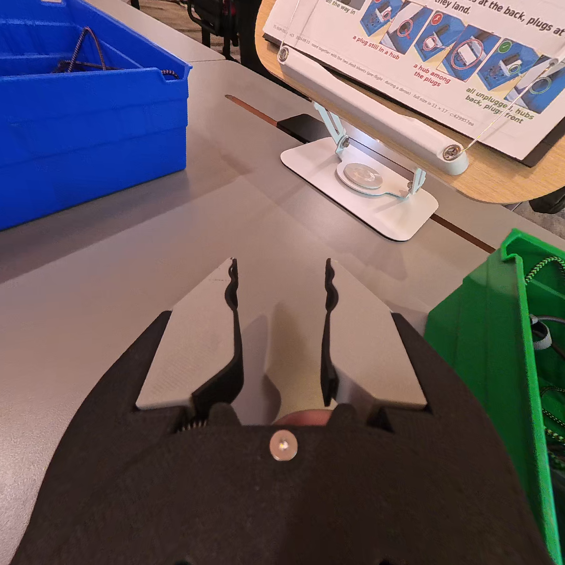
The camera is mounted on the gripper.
<question>In terms of distance to the camera, which is greater: the point at (155, 3) or the point at (425, 118)? Use a full sentence.</question>
<answer>Ranking the point at (155, 3) and the point at (425, 118) by depth, the farther comes out as the point at (155, 3).</answer>
<question>Can you tell how far the point at (176, 8) is from the camera, in centimetres? Use a full sentence.</question>
<answer>The distance between the lens and the point at (176, 8) is 386.7 cm.</answer>
<question>Is the point at (119, 327) less than 9.1 cm out from the lens?</question>
<answer>no</answer>
<question>Report the depth value at the point at (410, 191). In centimetres, please. Use a full sentence.</question>
<answer>The point at (410, 191) lies at roughly 34.7 cm from the camera.</answer>
<question>Depth reading at the point at (196, 171), in centimetres? Use a full sentence.</question>
<answer>The camera sees the point at (196, 171) at a depth of 29.8 cm.</answer>
<question>I need the actual distance from the point at (119, 327) to the point at (425, 118), not the on-screen one. In centimetres, please. Use a full sentence.</question>
<answer>The estimated distance from the point at (425, 118) to the point at (119, 327) is 29.9 cm.</answer>
<question>The point at (44, 444) — depth, in centimetres? Use a full sentence.</question>
<answer>From the lens, the point at (44, 444) is about 13.0 cm away.</answer>
